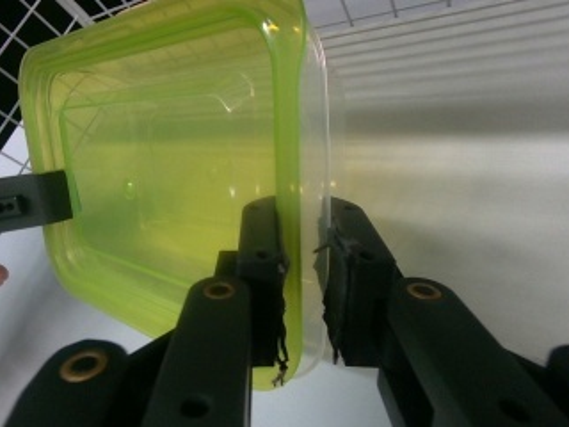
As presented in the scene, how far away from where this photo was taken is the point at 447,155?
15.4 centimetres

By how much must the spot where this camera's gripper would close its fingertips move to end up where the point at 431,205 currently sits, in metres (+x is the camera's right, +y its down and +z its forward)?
(0.053, -0.009, 0.035)

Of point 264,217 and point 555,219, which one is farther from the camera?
point 555,219

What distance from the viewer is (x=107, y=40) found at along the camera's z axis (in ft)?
0.512

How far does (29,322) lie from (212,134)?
20.4 cm

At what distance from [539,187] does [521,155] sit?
0.56 inches

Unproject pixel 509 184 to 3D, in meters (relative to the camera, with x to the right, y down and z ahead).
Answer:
(0.078, -0.010, 0.138)

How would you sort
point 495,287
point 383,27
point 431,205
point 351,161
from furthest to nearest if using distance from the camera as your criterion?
point 383,27 > point 351,161 > point 431,205 > point 495,287

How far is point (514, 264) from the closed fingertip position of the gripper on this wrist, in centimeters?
7.3

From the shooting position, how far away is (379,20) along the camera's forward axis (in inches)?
8.33

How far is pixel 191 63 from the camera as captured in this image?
16.0 cm

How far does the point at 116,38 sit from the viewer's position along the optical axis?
15.4 centimetres

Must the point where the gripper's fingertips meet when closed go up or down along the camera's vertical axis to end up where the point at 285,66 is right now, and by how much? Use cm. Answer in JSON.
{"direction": "up", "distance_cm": 3.9}

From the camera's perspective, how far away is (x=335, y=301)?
8.2cm

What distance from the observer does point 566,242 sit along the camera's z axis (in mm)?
122

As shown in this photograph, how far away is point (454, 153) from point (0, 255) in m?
0.360

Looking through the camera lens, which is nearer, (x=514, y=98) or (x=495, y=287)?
(x=495, y=287)

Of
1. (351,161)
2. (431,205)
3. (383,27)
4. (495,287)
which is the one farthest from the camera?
(383,27)

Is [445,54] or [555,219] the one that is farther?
[445,54]

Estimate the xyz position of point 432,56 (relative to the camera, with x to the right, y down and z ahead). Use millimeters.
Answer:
(68, -72, 181)

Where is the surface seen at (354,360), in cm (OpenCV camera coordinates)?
(1.4, 3.0, 7.9)

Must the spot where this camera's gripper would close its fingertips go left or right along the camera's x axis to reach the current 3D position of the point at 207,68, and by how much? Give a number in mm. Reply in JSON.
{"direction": "left", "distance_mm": 34}

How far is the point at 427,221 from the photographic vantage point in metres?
0.146

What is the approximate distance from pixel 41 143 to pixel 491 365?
0.204m

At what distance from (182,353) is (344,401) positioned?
108 millimetres

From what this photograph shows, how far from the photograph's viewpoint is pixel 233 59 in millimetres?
151

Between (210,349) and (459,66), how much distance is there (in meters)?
0.168
